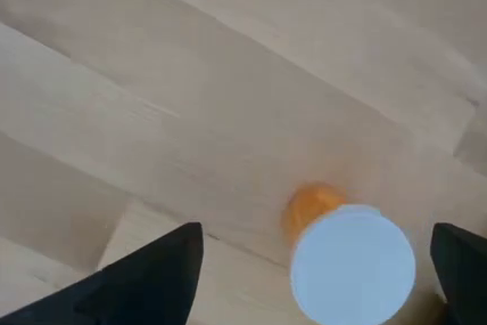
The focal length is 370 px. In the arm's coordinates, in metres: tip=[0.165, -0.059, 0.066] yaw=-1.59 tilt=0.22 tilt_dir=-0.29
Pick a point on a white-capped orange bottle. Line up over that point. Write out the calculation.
White-capped orange bottle: at (349, 262)
Going straight down, the gripper lands at: (315, 220)
Error right in the image ≈ 0.012 m
Error up in the image ≈ -0.017 m
Image right, in the arm's axes = (cos(yaw), sin(yaw)) = (cos(-1.59), sin(-1.59)) = (-0.019, -1.000)
Image up, in the arm's axes = (-sin(yaw), cos(yaw)) = (1.000, -0.019)
Move = error right × image right + error up × image up = 0.012 × (-0.019, -1.000) + (-0.017) × (1.000, -0.019) = (-0.017, -0.012) m
Goal = tip + move = (0.165, -0.059) + (-0.017, -0.012) = (0.148, -0.071) m
Distance to move = √((-0.017)² + (-0.012)²) = 0.021 m
Lined up already (within 0.02 m)? 0.021 ≥ 0.02, so no
